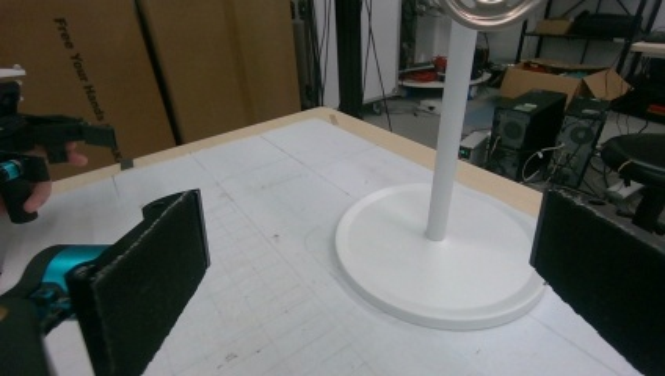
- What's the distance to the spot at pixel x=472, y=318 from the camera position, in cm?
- Roughly 26.1 cm from the viewpoint.
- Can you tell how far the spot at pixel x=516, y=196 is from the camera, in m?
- Its depth is about 0.446 m.
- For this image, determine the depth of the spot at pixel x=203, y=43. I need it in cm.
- The depth is 170.1 cm.
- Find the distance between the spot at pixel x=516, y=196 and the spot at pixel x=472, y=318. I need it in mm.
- Estimated: 245 mm.
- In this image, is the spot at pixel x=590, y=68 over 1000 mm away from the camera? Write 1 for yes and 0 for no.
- 1
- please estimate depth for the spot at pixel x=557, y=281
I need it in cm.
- The camera is 7.8 cm from the spot at pixel x=557, y=281.
